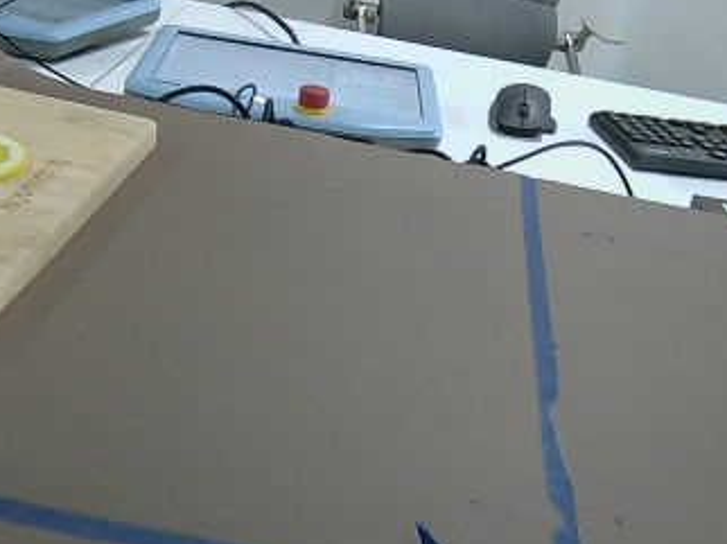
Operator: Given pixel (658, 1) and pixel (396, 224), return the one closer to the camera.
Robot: pixel (396, 224)
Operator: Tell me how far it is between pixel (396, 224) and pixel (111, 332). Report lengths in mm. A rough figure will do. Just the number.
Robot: 201
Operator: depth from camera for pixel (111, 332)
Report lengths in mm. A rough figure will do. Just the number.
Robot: 444
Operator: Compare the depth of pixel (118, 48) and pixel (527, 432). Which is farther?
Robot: pixel (118, 48)
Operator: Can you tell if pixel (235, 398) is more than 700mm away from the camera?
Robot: no
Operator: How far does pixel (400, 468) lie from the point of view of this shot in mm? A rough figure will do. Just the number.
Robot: 398
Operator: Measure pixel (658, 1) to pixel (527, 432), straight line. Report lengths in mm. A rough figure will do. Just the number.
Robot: 2302
